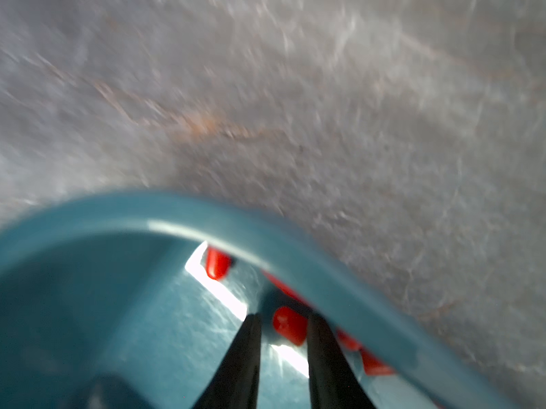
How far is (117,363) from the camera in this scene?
0.11 m

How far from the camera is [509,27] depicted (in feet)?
0.26

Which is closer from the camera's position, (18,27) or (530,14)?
(530,14)

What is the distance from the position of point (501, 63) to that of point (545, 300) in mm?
87

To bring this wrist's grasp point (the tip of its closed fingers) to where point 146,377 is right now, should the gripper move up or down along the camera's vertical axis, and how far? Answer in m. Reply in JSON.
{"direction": "down", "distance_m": 0.028}

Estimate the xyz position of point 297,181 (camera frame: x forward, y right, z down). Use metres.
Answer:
(0.095, 0.010, -0.009)

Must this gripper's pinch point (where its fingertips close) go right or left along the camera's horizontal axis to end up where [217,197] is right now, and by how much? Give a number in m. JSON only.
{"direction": "left", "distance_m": 0.028}

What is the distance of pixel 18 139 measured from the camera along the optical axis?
0.11 metres

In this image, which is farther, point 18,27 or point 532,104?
point 18,27

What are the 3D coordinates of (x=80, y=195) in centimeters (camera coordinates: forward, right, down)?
(11.0, -8.9, -0.4)

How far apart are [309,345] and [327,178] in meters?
0.06

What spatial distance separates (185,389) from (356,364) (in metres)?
0.08

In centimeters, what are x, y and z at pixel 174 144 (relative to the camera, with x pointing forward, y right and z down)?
(10.0, -4.2, -2.4)

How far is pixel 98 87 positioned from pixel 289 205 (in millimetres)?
97

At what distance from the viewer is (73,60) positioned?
103 millimetres

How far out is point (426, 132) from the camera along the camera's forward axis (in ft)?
0.28

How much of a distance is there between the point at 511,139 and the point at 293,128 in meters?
0.08

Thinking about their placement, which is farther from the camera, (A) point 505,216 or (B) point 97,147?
(B) point 97,147

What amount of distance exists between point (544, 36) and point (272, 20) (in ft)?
0.32

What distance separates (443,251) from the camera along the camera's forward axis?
0.295 feet

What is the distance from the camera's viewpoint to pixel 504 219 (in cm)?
8.6

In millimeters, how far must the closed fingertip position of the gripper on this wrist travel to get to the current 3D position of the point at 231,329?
24

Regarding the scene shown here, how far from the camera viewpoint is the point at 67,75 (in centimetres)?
10.4

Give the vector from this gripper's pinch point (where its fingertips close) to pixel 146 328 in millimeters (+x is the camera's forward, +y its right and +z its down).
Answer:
(15, -63, 5)

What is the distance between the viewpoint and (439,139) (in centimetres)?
8.5
